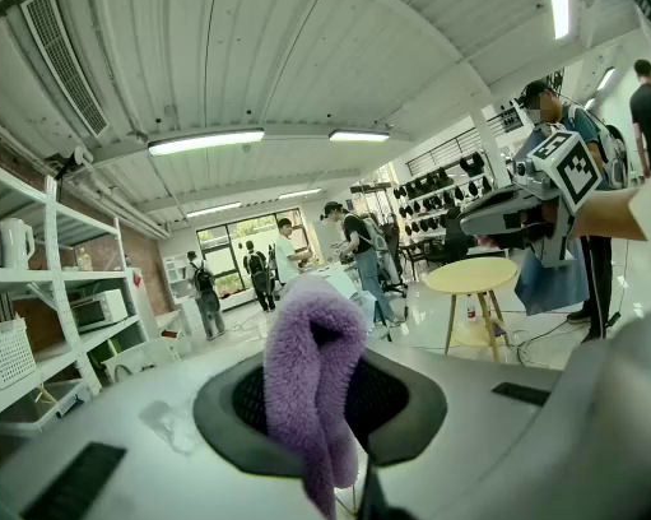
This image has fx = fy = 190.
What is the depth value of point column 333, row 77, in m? The camera is 1.570 m from point column 333, row 77.
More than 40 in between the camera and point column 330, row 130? Yes
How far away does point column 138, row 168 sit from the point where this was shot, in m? Estimated at 1.740 m.
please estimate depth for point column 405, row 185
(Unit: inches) 149.1 in from the camera.
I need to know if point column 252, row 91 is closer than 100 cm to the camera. No
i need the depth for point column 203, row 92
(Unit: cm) 120.8 cm.
